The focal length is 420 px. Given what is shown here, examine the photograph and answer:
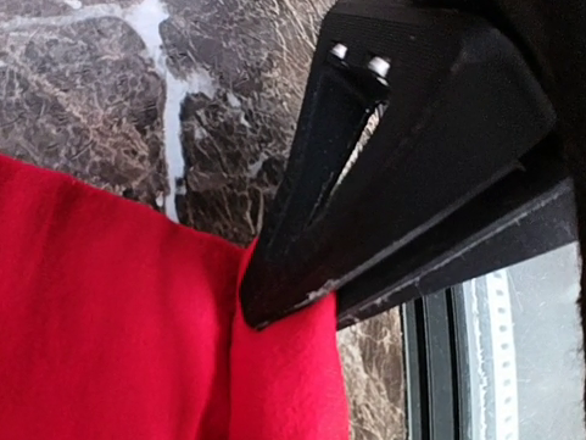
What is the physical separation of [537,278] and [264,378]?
29.9cm

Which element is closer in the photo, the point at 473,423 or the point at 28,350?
the point at 28,350

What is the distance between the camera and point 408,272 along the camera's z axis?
0.256ft

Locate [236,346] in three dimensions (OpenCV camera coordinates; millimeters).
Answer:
(-13, 29, 93)

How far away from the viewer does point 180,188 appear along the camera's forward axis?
106mm

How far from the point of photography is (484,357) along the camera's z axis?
0.641ft

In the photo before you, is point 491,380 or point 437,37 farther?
point 491,380

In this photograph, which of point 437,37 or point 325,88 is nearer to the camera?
point 437,37

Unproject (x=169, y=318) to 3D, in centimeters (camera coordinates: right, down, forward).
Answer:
(-2.7, 2.1, 8.8)

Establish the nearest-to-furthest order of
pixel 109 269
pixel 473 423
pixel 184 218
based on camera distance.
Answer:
1. pixel 109 269
2. pixel 184 218
3. pixel 473 423

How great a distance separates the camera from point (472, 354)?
18.9 centimetres

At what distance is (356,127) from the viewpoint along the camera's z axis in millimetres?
94

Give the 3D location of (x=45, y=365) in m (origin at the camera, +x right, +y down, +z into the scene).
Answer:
(-0.047, 0.027, 0.066)

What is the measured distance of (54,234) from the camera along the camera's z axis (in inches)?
2.93

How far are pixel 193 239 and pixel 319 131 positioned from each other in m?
0.04

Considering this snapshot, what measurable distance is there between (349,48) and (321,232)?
0.126ft

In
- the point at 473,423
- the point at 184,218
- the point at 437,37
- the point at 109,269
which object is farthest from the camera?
the point at 473,423

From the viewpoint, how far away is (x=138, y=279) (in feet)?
0.28

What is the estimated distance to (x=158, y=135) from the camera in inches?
4.13

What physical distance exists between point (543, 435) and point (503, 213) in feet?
0.95

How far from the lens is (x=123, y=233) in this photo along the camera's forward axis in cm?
8.6

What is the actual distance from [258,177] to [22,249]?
2.86 inches

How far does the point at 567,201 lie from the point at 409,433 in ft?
0.39
